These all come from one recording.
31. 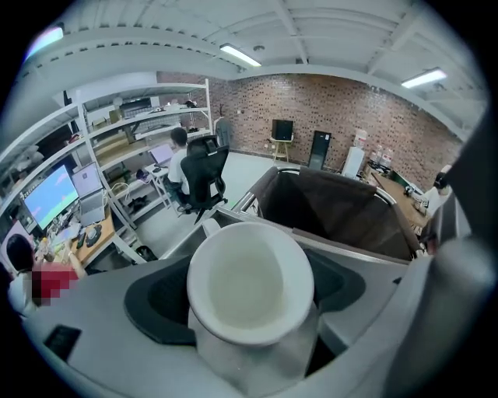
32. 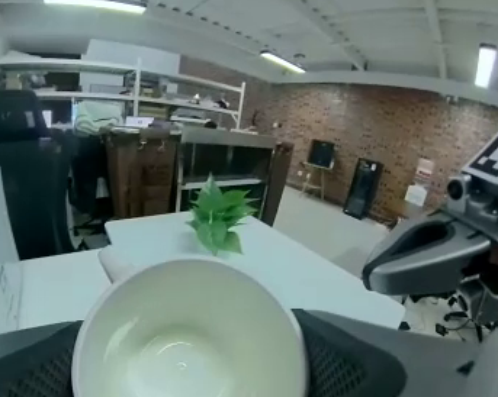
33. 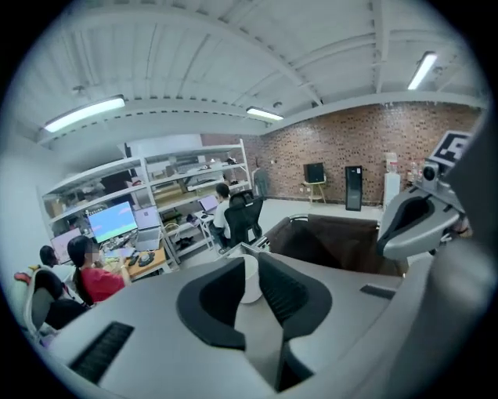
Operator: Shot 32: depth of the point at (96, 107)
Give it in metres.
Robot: 1.10 m
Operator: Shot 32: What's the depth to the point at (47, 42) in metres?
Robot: 2.20 m
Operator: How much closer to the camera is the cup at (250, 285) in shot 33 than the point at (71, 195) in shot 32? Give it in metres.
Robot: 1.17 m
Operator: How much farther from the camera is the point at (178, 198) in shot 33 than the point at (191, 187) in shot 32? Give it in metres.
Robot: 0.63 m
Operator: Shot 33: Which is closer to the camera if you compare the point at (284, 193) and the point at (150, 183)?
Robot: The point at (150, 183)
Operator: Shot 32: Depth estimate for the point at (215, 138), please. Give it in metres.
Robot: 1.15 m
